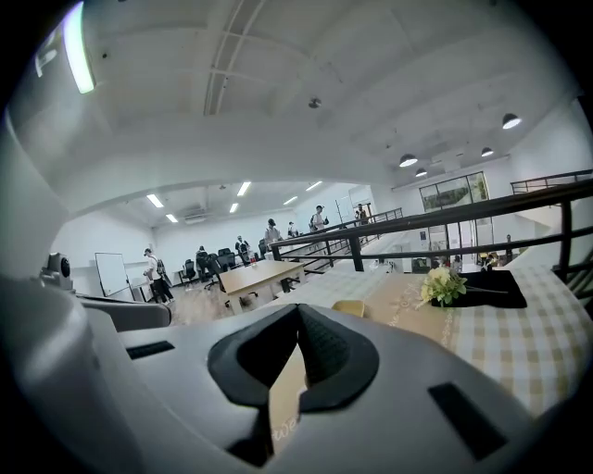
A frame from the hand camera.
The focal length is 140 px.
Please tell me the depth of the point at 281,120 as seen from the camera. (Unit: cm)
252 cm

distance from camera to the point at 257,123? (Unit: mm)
2226 mm

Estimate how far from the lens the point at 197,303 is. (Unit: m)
2.89 m

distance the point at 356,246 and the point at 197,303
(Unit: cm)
387 cm

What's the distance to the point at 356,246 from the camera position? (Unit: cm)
108 cm

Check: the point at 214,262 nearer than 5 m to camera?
yes

